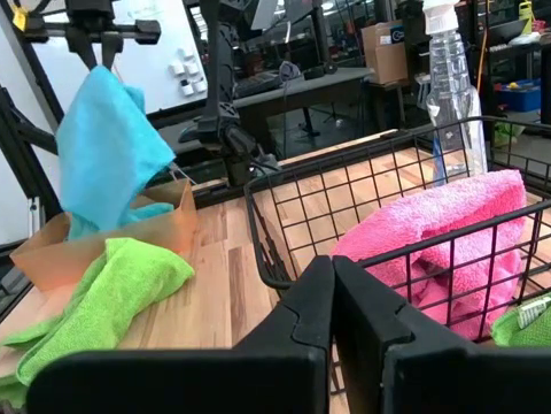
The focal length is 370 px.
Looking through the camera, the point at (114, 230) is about 548 mm away.
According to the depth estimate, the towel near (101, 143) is 533 mm from the camera.
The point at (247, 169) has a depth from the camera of 762 mm.
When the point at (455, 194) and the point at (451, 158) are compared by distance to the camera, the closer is the point at (455, 194).
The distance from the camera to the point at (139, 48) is 3240 mm.
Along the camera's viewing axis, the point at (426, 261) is 268 mm out.
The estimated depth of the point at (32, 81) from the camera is 3126 mm.
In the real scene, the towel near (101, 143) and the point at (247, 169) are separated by 295 mm, point to point.
